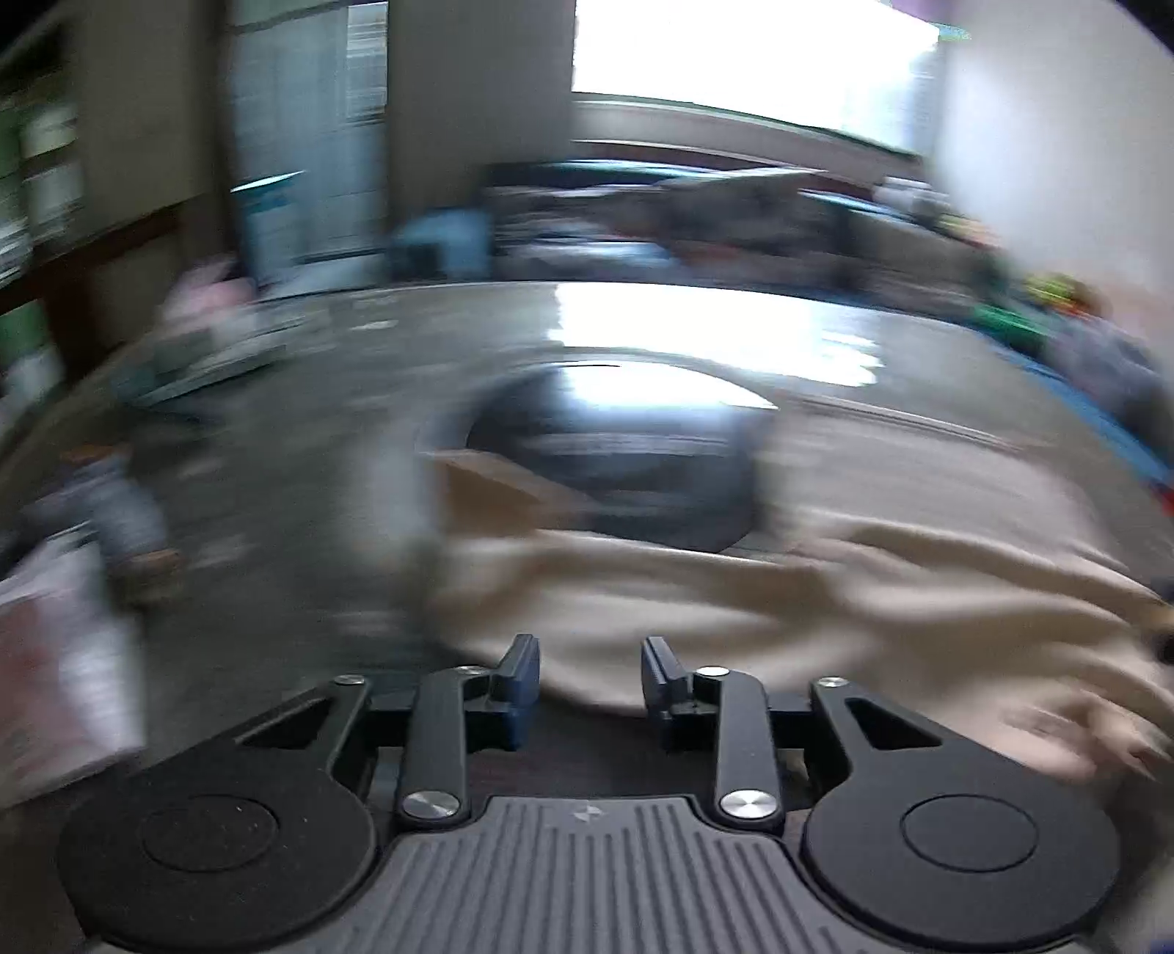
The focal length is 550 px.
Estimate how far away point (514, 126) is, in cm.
163.4
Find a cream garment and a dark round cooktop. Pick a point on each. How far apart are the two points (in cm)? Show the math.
Cream garment: at (919, 561), depth ≈ 25.6 cm
Dark round cooktop: at (658, 445), depth ≈ 33.3 cm
Offset across the image ≈ 15.1 cm
Depth offset = 33.3 − 25.6 = 7.7 cm
Distance = √(offset across the image² + depth offset²) = √(15.1² + 7.7²) = 16.9 cm
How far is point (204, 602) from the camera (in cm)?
21.0
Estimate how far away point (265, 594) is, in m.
0.22
